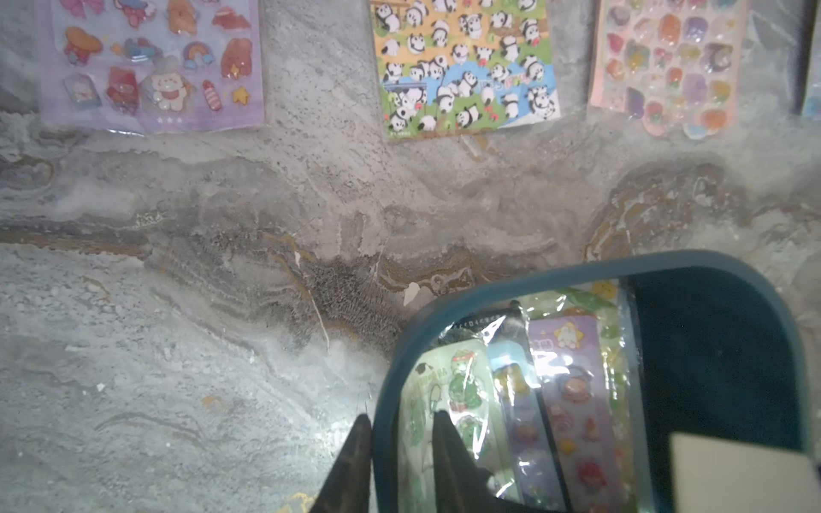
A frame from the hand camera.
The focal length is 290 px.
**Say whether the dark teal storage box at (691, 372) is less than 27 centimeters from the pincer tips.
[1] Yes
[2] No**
1

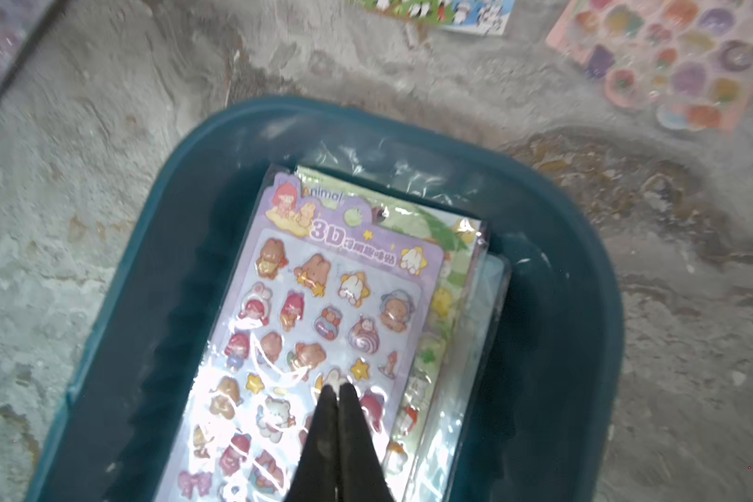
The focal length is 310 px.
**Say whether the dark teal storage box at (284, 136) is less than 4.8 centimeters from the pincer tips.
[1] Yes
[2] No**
2

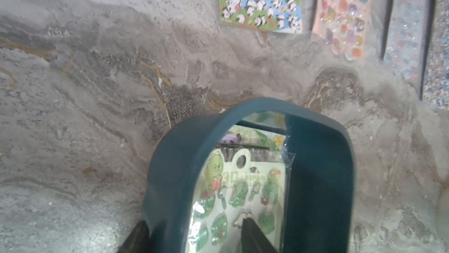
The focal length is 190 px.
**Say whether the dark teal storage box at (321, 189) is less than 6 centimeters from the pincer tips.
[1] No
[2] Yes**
1

